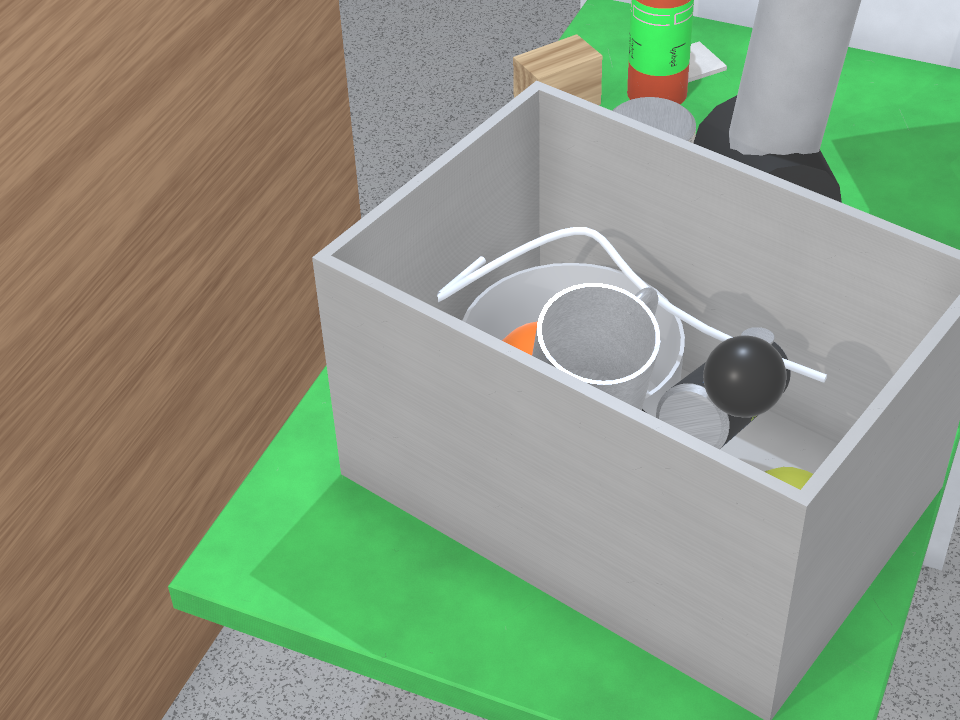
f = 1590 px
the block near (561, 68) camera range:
153 cm.
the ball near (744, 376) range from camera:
102 cm.
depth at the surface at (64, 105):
144 cm.
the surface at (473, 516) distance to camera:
115 cm.
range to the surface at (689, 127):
149 cm.
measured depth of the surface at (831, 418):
123 cm.
